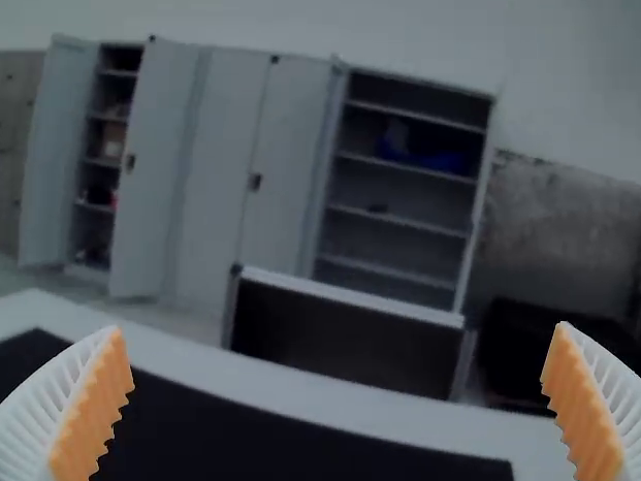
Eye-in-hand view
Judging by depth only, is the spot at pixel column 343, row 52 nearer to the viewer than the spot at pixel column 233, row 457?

No.

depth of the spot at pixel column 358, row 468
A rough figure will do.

~82 centimeters.

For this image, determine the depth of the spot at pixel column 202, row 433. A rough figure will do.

~84 centimeters.

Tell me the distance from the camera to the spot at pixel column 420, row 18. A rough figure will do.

~379 centimeters.

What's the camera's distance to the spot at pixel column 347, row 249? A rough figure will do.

~417 centimeters.

